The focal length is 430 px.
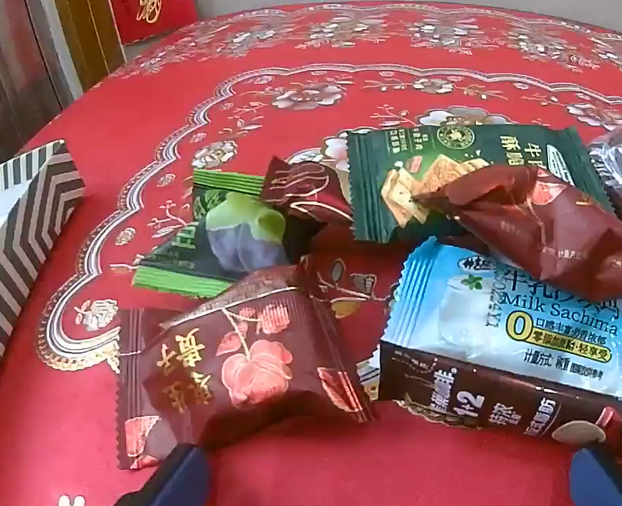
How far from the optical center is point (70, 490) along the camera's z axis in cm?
11.0

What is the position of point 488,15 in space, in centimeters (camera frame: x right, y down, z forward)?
(20.4, -31.4, 45.0)

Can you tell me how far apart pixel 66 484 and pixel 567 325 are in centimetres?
16.8

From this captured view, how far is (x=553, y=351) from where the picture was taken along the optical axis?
0.336ft

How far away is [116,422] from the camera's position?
126 mm

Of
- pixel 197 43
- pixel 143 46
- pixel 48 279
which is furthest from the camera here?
pixel 143 46

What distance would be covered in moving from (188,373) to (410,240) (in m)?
0.08

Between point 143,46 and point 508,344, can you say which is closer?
point 508,344

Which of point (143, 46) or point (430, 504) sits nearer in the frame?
point (430, 504)

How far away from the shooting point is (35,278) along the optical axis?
188 mm

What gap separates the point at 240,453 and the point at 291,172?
101 millimetres

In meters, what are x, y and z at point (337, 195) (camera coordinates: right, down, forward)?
(0.009, -0.020, 0.149)

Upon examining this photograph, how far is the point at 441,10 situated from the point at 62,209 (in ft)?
1.58

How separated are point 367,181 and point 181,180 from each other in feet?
0.38

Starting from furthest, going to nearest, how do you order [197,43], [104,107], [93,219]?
[197,43]
[104,107]
[93,219]

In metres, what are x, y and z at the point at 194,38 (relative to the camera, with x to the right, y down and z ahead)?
(-0.162, -0.284, 0.498)

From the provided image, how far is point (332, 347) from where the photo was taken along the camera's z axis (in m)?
0.11

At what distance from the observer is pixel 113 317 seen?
0.16 m

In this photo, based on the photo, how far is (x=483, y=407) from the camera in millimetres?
100

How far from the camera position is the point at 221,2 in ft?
1.91

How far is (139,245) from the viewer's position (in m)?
0.19

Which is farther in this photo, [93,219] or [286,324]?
[93,219]

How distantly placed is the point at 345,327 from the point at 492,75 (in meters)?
0.26
